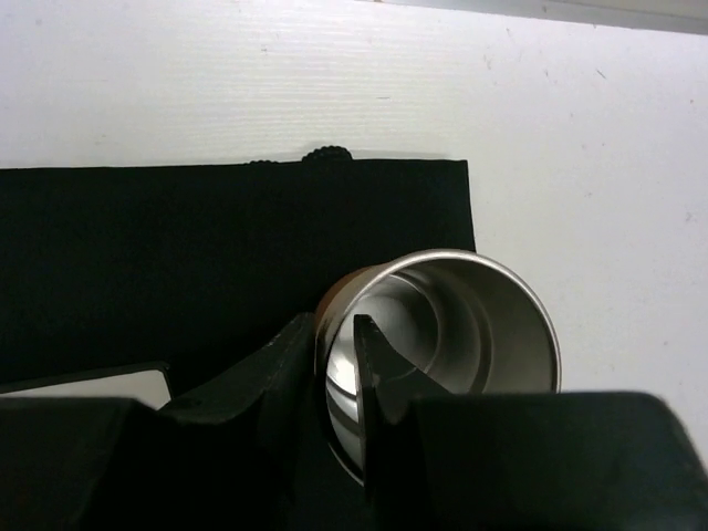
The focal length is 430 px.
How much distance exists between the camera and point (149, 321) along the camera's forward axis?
0.583 ft

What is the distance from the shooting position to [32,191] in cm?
17.1

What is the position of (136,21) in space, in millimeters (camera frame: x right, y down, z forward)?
(-102, -116, 199)

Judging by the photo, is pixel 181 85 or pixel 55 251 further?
pixel 181 85

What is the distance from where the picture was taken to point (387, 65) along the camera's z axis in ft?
0.768

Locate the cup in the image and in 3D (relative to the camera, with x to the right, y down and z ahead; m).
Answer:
(476, 321), at (0.048, 0.020, 0.173)

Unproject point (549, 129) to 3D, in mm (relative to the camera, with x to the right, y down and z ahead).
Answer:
(117, -86, 262)

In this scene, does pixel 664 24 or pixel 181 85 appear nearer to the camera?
pixel 181 85

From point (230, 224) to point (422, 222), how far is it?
9.3 centimetres

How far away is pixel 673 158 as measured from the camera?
0.294 meters

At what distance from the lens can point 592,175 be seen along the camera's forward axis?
0.268 meters

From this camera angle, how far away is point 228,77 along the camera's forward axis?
8.19 inches

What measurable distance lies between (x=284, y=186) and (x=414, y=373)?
0.450 feet

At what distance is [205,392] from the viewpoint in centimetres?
7.8

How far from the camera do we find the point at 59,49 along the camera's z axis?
7.40 inches

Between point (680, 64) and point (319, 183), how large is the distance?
0.291 metres

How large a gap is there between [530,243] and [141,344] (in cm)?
20.6
